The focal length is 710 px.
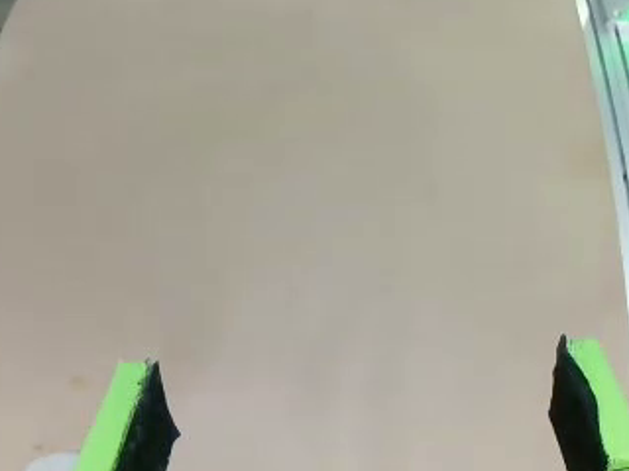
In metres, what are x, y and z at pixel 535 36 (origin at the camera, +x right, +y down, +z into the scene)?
(0.218, -0.190, 0.654)

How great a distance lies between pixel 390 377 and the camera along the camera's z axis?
0.50 metres

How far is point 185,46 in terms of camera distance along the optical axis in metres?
0.67

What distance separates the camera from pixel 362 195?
576 mm

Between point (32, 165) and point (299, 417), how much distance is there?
1.081 feet

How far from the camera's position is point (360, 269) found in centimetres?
54.4

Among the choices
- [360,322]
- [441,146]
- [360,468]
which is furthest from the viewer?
[441,146]

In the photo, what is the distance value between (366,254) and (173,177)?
176 millimetres

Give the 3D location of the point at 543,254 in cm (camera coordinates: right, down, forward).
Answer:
(18.0, 1.7, 54.3)

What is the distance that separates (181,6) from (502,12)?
32.7cm

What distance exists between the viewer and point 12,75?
0.66m

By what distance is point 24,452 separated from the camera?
18.94 inches

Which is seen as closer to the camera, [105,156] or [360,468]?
[360,468]

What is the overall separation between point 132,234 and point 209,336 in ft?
0.37

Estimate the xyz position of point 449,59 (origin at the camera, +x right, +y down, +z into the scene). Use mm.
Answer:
(127, -162, 642)

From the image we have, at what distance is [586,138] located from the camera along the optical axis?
0.59 metres

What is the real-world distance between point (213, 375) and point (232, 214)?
13.6cm

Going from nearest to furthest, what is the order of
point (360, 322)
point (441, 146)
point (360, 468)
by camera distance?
point (360, 468)
point (360, 322)
point (441, 146)

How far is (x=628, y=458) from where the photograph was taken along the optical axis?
0.10 meters

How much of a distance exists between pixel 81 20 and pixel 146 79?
123 mm

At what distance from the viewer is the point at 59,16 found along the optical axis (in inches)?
27.60

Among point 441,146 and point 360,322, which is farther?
point 441,146

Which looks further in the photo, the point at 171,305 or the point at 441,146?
the point at 441,146
